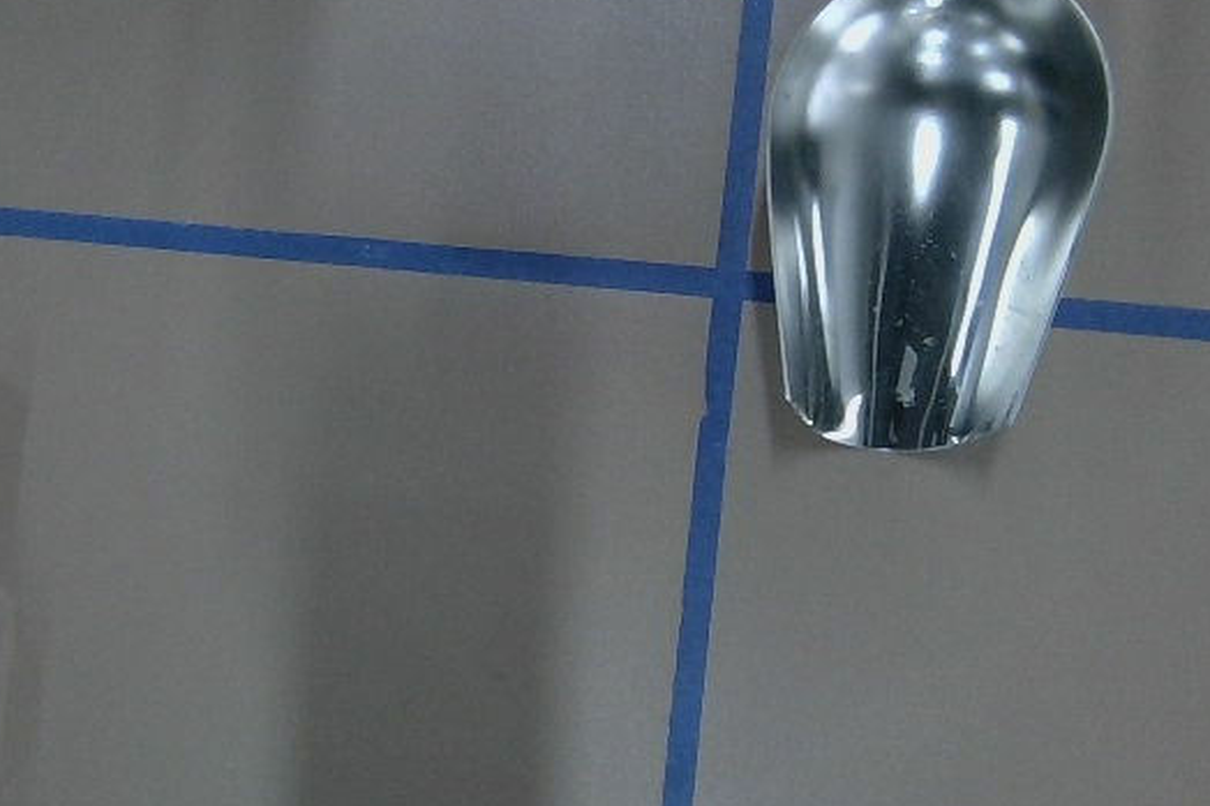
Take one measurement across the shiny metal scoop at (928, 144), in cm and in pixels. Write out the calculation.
Physical size ≈ 9.6 cm
Endpoints: (767, 144), (1104, 144)
Size in pixels = 1104 - 767 = 337 px
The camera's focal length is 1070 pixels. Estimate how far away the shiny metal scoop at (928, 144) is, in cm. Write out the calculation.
Depth = focal length · physical size / size in pixels = 1070 · 9.6 / 337 = 30.5 cm
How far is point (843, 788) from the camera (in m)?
0.346
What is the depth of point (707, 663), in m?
0.352
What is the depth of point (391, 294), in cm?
36.7
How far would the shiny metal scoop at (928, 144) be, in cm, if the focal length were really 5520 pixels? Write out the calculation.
Depth = focal length · physical size / size in pixels = 5520 · 9.6 / 337 = 157.2 cm
